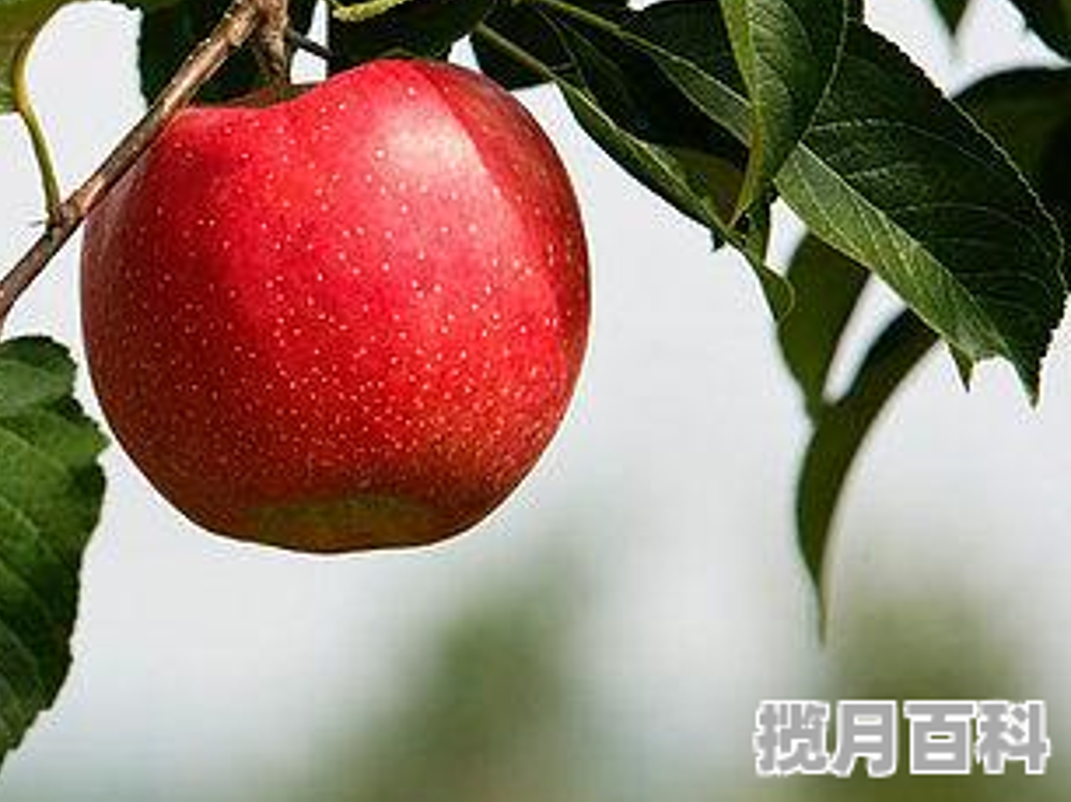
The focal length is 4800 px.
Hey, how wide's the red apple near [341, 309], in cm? My estimate is 7.8 cm.
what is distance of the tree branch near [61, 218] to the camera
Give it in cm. About 72.3 cm.
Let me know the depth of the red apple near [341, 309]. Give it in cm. 76.9 cm or so.
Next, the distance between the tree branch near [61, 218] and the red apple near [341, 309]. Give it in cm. My estimate is 6.6 cm.
